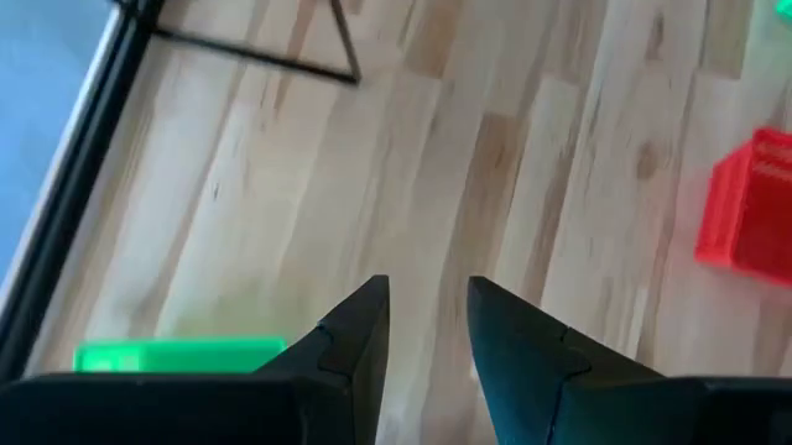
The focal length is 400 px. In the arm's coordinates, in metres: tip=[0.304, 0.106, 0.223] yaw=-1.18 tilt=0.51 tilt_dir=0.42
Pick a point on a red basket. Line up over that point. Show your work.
Red basket: pixel (762, 220)
Spot straight below the gripper: (417, 293)
Gap right in the picture ≈ 0.298 m
Gap up in the picture ≈ 0.060 m
Picture right, in the arm's axes = (cos(yaw), sin(yaw)) = (cos(-1.18), sin(-1.18)) = (0.381, -0.925)
Picture up, in the arm's axes = (-sin(yaw), cos(yaw)) = (0.925, 0.381)
Move = gap right × picture right + gap up × picture up = 0.298 × (0.381, -0.925) + 0.060 × (0.925, 0.381) = (0.169, -0.253) m
New position = tip + move = (0.304, 0.106) + (0.169, -0.253) = (0.473, -0.147) m
Distance to move = √(0.169² + (-0.253)²) = 0.304 m
Lined up already (within 0.02 m)? 0.304 ≥ 0.02, so no
